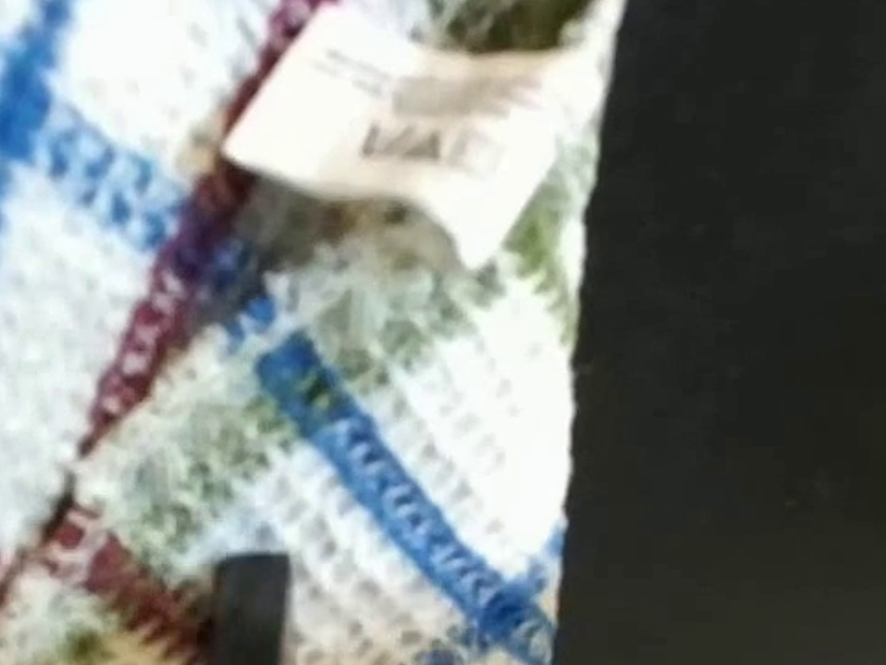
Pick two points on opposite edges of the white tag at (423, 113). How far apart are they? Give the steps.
True span ≈ 3.0 cm
Opposite edges: (288, 54), (547, 168)
Span in the image = √((547 − 288)² + (168 − 54)²) = 283 px
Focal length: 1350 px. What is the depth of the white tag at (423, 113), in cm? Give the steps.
Distance = focal length × true span ÷ span in the image = 1350 × 3.0 ÷ 283 = 14.3 cm
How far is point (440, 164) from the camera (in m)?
0.138
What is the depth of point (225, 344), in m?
0.145
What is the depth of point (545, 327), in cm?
16.5
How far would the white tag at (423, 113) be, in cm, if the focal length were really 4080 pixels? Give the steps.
Distance = focal length × true span ÷ span in the image = 4080 × 3.0 ÷ 283 = 43.3 cm
